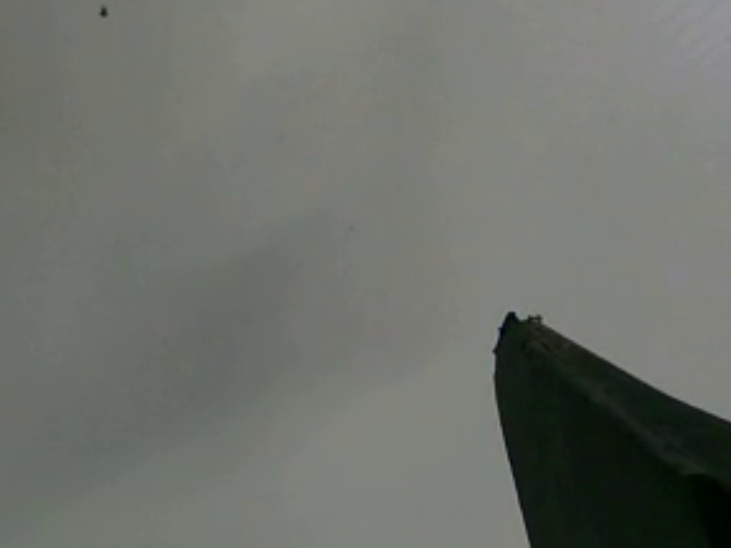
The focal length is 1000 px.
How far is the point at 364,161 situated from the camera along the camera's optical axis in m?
0.232

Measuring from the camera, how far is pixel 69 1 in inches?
8.23

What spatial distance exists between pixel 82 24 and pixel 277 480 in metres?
0.136

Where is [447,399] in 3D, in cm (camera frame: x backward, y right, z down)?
(-26.7, 2.1, 3.3)

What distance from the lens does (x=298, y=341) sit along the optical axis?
25.6 cm

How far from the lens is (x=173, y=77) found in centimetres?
21.9

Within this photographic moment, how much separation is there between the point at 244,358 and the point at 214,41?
8.4cm

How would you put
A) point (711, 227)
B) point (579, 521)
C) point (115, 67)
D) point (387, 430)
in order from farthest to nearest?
point (387, 430), point (711, 227), point (115, 67), point (579, 521)

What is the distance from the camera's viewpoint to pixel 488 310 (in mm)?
254

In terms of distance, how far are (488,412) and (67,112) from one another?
13.3 centimetres

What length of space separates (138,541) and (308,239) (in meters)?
0.110

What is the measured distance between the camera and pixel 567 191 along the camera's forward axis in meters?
0.239

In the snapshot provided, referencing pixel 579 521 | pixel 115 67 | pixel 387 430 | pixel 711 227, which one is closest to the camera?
pixel 579 521

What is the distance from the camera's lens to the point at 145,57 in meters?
0.216

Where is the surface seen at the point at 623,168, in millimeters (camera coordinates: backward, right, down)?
(-237, 59, -25)

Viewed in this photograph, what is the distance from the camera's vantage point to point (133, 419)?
26.5cm

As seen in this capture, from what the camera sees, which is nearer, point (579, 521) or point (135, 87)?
point (579, 521)

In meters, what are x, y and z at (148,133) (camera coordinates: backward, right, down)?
(-0.225, -0.050, -0.033)

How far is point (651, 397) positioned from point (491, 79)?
0.406 feet

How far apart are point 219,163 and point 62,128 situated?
0.037 m

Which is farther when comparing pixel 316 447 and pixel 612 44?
pixel 316 447

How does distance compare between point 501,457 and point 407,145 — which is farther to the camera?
point 501,457

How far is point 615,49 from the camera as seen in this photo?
0.731 feet
